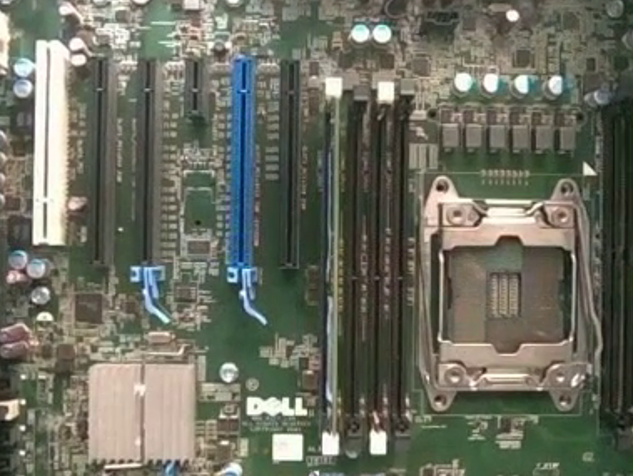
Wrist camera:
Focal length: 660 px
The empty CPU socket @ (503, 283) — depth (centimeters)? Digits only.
29.4
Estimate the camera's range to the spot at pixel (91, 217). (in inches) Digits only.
11.2
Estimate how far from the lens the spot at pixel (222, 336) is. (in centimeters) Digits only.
29.2
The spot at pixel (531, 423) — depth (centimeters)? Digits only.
29.5
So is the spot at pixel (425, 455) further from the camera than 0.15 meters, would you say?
yes
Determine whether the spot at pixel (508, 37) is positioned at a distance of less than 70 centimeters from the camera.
yes
